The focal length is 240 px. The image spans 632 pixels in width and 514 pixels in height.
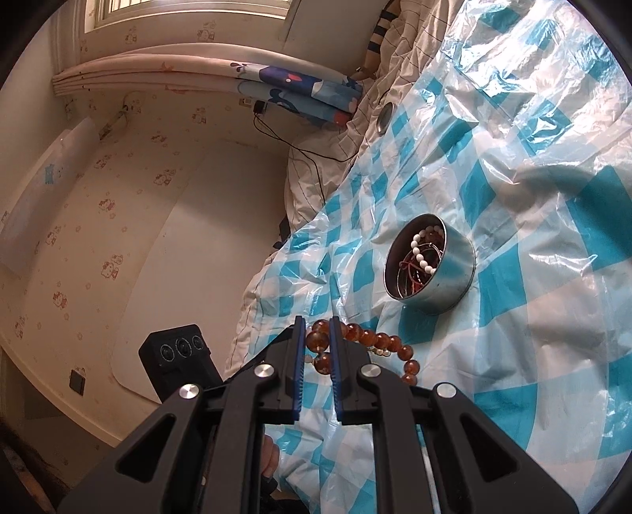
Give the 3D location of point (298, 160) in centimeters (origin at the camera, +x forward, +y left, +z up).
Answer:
(89.4, 7.7, 41.0)

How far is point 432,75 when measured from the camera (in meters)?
0.35

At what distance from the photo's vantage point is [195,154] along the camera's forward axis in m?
1.12

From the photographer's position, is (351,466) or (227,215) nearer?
(351,466)

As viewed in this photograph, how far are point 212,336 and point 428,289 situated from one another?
2.826 feet

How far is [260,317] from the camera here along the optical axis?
66.1 cm

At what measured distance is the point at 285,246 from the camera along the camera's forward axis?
0.74 metres

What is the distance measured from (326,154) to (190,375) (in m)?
0.85

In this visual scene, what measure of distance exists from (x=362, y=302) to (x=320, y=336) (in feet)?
0.85

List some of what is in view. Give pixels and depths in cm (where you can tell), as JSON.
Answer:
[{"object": "tin", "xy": [454, 277], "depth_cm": 20.0}, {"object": "amber bead bracelet", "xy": [356, 334]}]

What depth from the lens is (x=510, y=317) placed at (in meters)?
0.13

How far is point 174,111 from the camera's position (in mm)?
1029

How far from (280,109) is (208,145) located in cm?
48.8

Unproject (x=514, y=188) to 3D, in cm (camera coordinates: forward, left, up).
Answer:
(14.7, -16.7, 6.5)

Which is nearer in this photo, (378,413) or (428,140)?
(378,413)

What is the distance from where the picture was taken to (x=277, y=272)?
0.68 m

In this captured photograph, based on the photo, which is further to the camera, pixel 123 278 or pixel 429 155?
pixel 123 278

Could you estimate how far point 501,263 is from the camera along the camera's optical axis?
161mm
